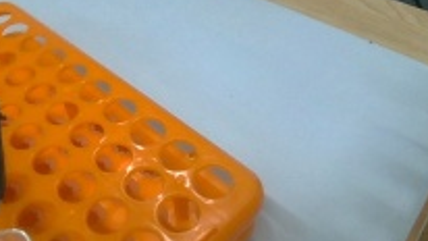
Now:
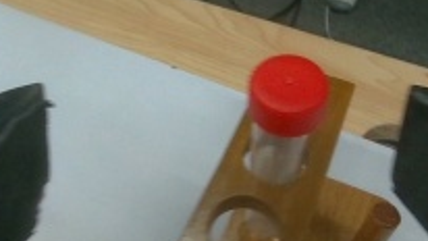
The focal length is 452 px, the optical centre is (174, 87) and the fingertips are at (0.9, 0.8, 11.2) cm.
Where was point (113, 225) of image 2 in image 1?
[332, 158]
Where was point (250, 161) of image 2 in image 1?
out of view
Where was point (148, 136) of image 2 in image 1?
[354, 92]
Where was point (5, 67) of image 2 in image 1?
[217, 23]
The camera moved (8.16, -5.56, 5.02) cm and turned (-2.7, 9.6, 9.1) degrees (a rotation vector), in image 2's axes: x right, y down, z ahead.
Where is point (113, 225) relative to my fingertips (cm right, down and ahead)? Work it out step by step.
In image 1: (332, 158)
Lens distortion: small
Corrected for the turn = (332, 158) rotated by (2.7, -9.6, -9.1) degrees = (258, 115)
Parallax in x = 258 - 113 = 145 px
Pixels from centre = 258 - 174 = 84 px
Depth = (focal length × move right - pixels from centre × move ahead) / parallax = (452 × 8.16 - 84 × 5.02) / 145 = (3688.32 - 421.68) / 145 = 3266.64 / 145 = 22.5 cm
Right of the camera = (x - centre x) × depth / focal length = (113 - 174) × 22.5 / 452 = -3.0 cm
Down from the camera = (y - centre y) × depth / focal length = (225 - 87) × 22.5 / 452 = 6.9 cm
Offset = (right, down, depth) - fingertips = (-3.0, 6.9, 22.5) - (0.9, 0.8, 11.2) = (-3.9, 6.1, 11.3) cm
Between the fingers? no
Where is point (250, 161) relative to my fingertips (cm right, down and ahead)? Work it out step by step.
In image 1: out of view, so can't triangulate
Depth ≈ 15.3 cm
Right of the camera = (x - centre x) × depth / focal length = (250 - 174) × 15.3 / 452 = 2.6 cm
Down from the camera = (y - centre y) × depth / focal length = (161 - 87) × 15.3 / 452 = 2.5 cm
Offset = (right, down, depth) - fingertips = (2.6, 2.5, 15.3) - (0.9, 0.8, 11.2) = (1.7, 1.7, 4.1) cm
Between the fingers? no
